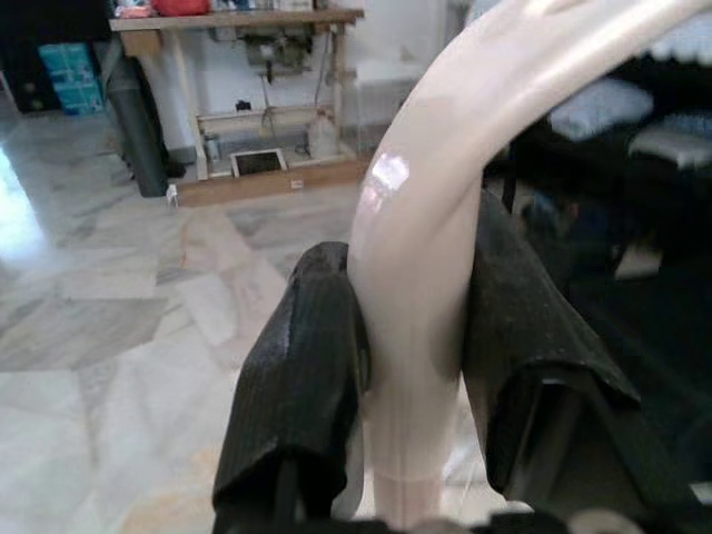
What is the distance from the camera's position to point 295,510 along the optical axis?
0.08m

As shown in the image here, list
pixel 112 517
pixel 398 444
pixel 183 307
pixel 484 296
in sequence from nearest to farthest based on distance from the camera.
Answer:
pixel 484 296, pixel 398 444, pixel 112 517, pixel 183 307

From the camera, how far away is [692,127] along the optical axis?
1051mm

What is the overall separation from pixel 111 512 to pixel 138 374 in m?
0.34

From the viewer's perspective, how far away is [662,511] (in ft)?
0.25

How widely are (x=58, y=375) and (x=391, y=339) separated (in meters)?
1.30

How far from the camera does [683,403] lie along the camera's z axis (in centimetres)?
78.0

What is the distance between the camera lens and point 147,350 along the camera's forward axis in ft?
3.84

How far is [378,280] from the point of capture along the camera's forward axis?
6.8 centimetres

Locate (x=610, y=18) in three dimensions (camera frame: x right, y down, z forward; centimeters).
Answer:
(4.6, -4.4, 8.3)

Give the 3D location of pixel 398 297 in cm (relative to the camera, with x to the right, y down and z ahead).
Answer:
(0.6, 0.6, 6.8)

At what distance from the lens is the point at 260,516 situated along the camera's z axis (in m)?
0.08

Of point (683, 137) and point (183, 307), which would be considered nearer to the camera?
point (683, 137)

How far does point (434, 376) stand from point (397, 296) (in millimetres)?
20

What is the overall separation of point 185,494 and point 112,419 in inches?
10.72

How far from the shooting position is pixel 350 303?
70 millimetres

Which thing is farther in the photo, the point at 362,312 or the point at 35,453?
the point at 35,453

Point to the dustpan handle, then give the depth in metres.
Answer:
(427, 256), 0.065 metres
